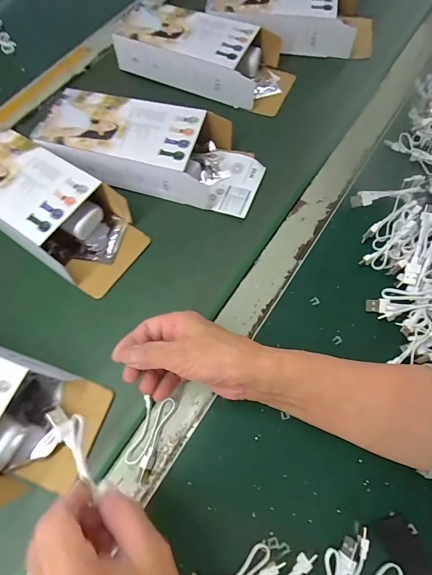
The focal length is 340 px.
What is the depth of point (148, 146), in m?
0.400
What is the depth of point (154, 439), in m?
0.299
